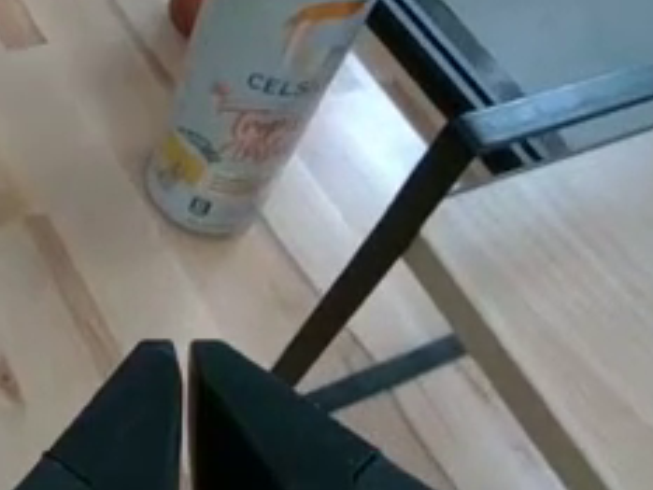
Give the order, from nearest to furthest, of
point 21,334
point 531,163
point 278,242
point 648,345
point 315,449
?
point 315,449, point 648,345, point 531,163, point 21,334, point 278,242

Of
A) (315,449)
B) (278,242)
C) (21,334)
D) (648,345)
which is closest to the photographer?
(315,449)

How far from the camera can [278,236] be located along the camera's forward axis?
0.423 meters

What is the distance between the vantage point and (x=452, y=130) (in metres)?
0.229

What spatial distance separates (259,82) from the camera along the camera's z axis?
13.10 inches

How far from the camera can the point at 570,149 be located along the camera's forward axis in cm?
30.0

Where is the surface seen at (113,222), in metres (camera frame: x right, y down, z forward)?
(-0.093, -0.010, 0.392)

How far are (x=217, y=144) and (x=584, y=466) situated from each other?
189 mm

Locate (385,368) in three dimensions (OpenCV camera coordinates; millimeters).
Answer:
(23, 52, 403)

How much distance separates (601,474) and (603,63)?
2027mm

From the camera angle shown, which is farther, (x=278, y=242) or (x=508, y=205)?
(x=278, y=242)

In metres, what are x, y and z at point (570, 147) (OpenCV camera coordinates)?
(0.072, -0.030, 0.302)

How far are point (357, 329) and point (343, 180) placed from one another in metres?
0.083

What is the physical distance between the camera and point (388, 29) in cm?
52.7

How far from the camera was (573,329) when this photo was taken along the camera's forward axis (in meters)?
0.249

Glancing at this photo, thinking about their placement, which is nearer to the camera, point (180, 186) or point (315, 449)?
point (315, 449)

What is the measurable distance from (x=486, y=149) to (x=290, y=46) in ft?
0.367

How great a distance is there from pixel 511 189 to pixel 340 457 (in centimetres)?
20.4

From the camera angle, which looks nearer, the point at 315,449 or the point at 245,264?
the point at 315,449

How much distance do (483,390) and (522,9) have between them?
186.2 cm

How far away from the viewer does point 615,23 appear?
2.238 metres

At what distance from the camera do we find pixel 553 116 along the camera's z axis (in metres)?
0.241

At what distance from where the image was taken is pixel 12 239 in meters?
0.368
